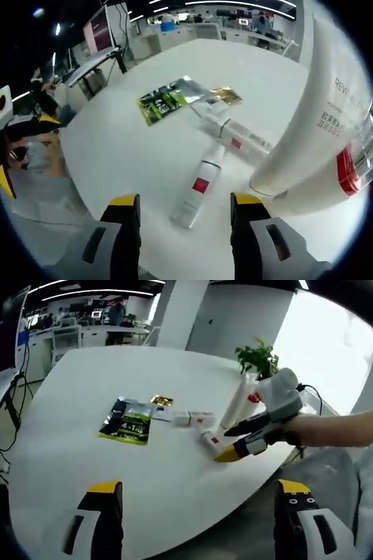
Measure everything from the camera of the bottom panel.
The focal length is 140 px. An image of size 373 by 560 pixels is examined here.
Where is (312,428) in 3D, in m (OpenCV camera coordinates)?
(0.203, 0.014, 0.162)

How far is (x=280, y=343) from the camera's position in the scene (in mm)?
1851

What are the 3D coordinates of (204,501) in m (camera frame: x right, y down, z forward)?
(0.029, 0.148, 0.225)

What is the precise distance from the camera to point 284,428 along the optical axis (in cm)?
18.5

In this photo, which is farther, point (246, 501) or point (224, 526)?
point (246, 501)

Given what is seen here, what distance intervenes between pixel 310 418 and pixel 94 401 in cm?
51.8

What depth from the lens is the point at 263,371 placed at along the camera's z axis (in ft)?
2.994

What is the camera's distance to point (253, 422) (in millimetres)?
269

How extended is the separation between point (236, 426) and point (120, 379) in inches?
17.50

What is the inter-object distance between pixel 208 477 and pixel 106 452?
21.4 centimetres

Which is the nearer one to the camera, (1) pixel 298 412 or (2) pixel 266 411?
(1) pixel 298 412

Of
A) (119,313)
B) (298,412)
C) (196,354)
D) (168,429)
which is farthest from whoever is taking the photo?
(119,313)

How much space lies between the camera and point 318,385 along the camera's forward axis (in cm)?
149.6

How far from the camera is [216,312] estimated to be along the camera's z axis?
2.660m

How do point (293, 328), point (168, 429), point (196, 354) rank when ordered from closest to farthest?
1. point (168, 429)
2. point (196, 354)
3. point (293, 328)

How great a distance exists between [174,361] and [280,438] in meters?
0.782

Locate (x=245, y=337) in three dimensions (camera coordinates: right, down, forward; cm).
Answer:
(115.5, -169.2, 234.3)

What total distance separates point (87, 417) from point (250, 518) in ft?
1.448

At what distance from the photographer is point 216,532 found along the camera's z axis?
0.609 ft

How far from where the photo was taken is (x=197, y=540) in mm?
171

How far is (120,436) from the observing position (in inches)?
11.46

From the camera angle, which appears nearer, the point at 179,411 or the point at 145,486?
the point at 145,486

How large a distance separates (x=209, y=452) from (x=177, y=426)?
10.5cm
